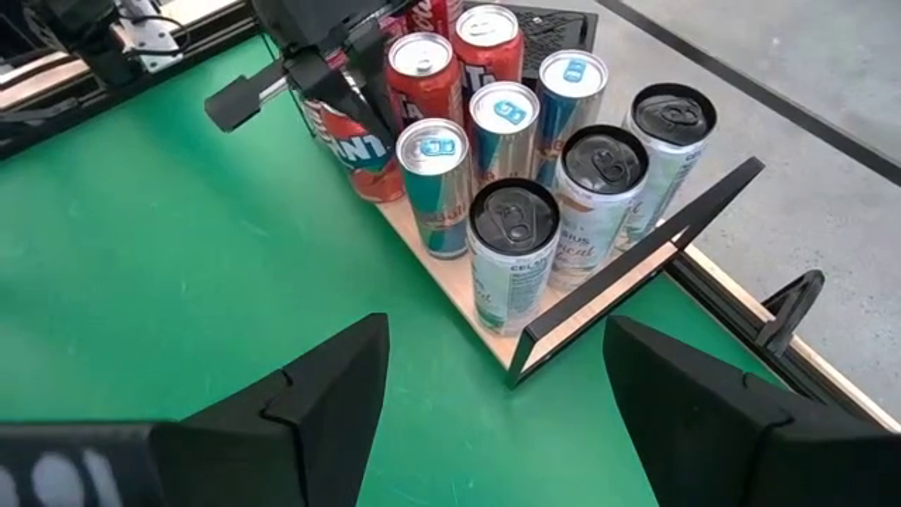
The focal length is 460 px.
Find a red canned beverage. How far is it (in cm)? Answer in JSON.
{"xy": [424, 65], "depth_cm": 39.0}
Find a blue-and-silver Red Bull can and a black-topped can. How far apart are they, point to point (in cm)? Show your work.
Blue-and-silver Red Bull can: at (432, 145), depth: about 33.5 cm
Black-topped can: at (514, 210), depth: about 27.2 cm
Gap in the image plane: about 7.5 cm
Depth gap = 33.5 - 27.2 = 6.3 cm
Total distance = sqrt(gap in the image plane^2 + depth gap^2) = sqrt(7.5^2 + 6.3^2) = 9.8 cm
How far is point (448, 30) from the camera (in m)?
0.46
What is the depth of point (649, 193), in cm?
33.6
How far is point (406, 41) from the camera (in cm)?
40.3
